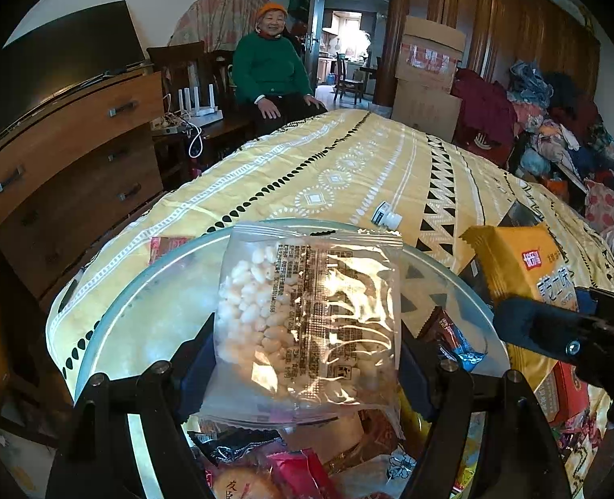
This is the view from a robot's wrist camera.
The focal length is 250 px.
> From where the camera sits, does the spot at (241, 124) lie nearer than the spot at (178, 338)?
No.
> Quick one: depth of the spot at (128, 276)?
Approx. 29.0 cm.
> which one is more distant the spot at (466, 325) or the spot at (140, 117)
The spot at (140, 117).
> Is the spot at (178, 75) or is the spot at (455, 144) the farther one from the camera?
The spot at (455, 144).
